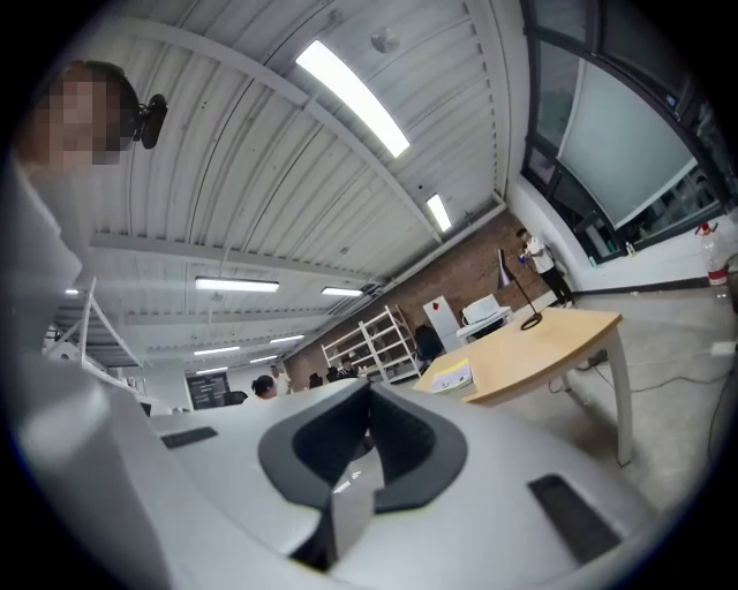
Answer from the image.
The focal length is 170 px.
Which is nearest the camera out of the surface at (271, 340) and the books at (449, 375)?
books at (449, 375)
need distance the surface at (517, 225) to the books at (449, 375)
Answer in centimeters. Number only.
456.7
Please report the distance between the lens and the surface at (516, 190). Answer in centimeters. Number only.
253.5
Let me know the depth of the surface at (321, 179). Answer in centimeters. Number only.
171.8
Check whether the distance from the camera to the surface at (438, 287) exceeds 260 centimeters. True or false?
True.
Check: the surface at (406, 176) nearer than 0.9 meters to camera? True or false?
False.
